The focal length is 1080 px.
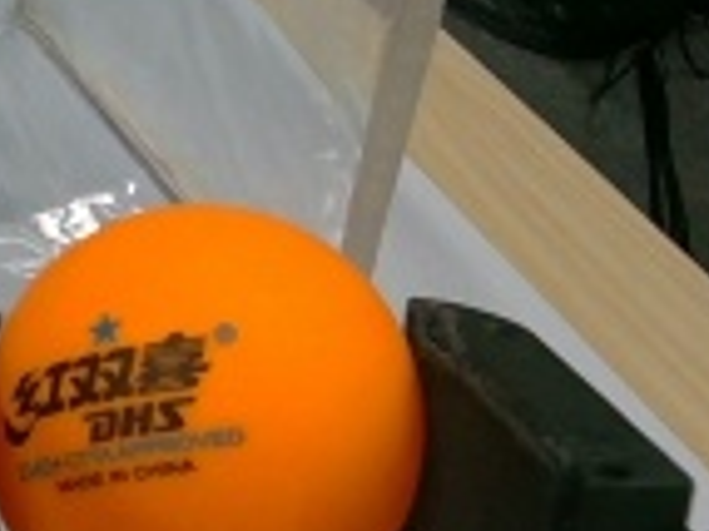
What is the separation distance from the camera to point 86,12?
440 millimetres

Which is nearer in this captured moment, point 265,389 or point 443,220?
point 265,389

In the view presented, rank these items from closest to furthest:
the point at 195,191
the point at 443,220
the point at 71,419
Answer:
the point at 71,419, the point at 195,191, the point at 443,220

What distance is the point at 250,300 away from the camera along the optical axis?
73 mm

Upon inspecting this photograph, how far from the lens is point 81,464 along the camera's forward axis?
0.225 feet

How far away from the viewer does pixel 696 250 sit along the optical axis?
1458mm

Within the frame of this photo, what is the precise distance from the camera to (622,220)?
490 millimetres

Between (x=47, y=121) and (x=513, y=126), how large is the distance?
0.216 metres

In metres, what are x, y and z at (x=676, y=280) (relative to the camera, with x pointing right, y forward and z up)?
(0.125, 0.475, -0.007)

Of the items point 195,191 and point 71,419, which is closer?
point 71,419

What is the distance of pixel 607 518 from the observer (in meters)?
0.072

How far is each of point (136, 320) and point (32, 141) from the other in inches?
13.29

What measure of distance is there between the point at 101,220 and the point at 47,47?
0.300 ft

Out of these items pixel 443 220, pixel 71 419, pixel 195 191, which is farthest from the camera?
pixel 443 220

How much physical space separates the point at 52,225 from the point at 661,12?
142.1 cm

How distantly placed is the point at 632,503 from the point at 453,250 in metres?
0.345

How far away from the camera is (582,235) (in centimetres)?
47.6

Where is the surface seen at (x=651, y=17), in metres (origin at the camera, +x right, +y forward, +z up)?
(0.397, 1.648, 0.343)

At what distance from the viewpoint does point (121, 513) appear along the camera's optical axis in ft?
0.225

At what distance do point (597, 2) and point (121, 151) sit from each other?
51.50 inches

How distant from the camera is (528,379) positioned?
0.086 metres

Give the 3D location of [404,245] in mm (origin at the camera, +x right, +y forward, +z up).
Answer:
(16, 411, 7)

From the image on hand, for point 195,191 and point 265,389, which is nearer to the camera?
point 265,389
